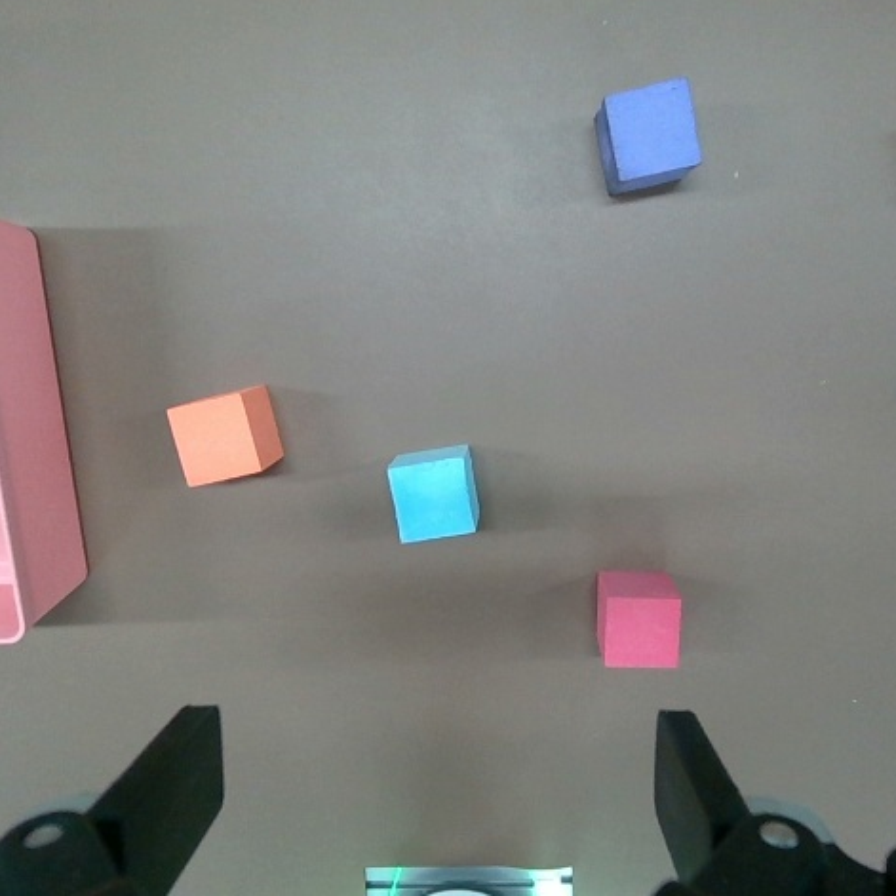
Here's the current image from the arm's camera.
Is 900 millimetres more than the distance from the fingertips to the sky-blue block @ (434, 495)?
a) No
b) Yes
Answer: b)
